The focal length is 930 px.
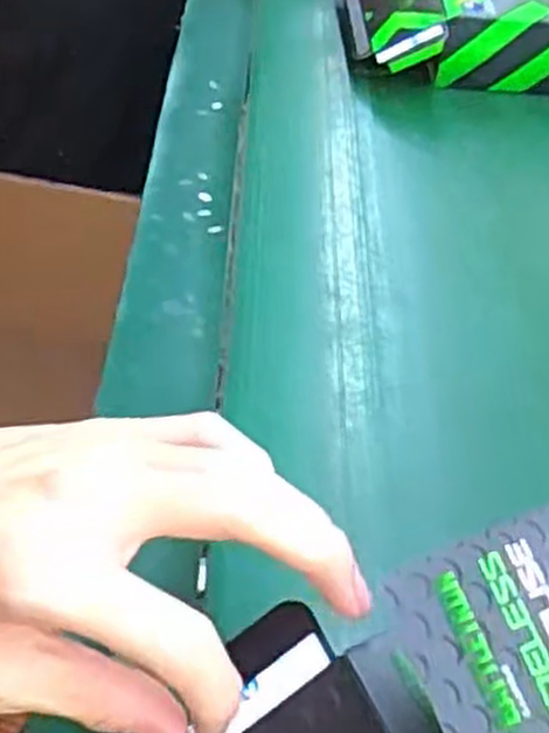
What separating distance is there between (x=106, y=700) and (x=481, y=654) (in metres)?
0.111

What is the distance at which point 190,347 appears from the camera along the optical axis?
43.0 cm

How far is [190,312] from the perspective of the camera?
0.444 m

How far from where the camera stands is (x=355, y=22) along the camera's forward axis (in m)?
0.634

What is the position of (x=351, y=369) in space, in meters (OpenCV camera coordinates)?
(0.035, 0.001, 0.423)

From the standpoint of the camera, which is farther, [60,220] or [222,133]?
[60,220]

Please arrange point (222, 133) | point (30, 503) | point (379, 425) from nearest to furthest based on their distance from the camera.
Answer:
point (30, 503) → point (379, 425) → point (222, 133)

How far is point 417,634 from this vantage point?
9.05 inches

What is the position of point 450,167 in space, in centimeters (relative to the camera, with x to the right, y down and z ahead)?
(10.9, -12.4, 56.3)

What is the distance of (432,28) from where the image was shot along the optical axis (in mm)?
575

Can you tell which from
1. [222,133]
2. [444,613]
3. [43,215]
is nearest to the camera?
[444,613]

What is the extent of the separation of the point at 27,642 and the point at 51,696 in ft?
0.055

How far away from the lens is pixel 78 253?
2.929ft

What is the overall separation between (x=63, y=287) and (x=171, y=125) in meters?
0.415

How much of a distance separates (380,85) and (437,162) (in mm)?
81

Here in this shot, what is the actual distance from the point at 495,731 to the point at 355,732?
51mm

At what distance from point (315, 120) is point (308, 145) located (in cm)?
3.0

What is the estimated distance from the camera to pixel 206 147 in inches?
21.66

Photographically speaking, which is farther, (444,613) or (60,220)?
(60,220)

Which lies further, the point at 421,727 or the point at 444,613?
the point at 421,727

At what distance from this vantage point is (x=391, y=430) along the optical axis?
1.326 feet

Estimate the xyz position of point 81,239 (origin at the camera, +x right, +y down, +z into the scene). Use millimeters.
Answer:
(-181, -120, 877)

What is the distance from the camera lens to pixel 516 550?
9.65 inches
